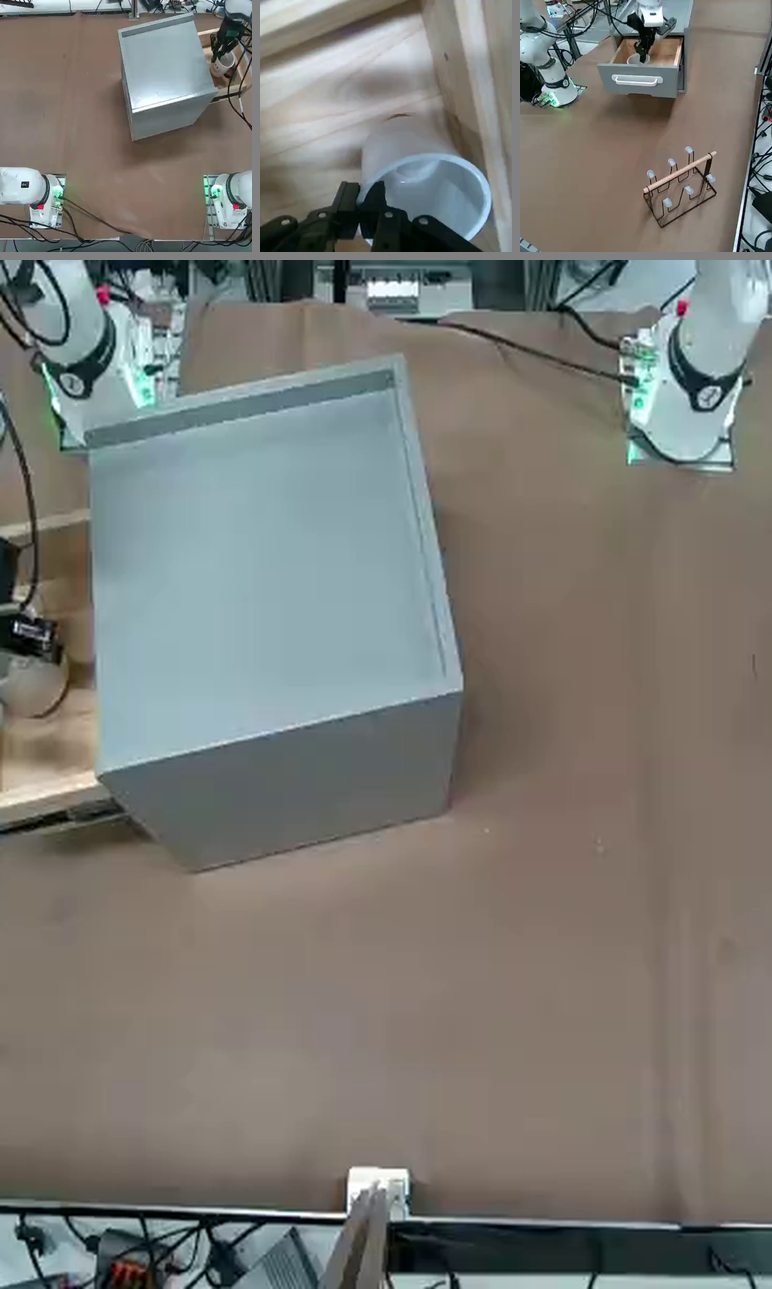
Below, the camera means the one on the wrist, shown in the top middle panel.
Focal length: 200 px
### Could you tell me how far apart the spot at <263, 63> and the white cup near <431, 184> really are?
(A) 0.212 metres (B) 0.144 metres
(A) 0.212 metres

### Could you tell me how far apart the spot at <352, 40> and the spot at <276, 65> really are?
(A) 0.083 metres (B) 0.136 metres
(A) 0.083 metres

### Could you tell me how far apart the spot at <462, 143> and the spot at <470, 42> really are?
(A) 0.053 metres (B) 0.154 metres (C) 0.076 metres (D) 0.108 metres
(D) 0.108 metres

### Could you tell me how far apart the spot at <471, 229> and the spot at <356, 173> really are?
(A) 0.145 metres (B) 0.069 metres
(A) 0.145 metres

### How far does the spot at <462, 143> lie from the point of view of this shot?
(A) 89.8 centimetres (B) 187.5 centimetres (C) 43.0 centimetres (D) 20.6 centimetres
(D) 20.6 centimetres

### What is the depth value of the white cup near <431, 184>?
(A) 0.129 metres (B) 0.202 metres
(B) 0.202 metres

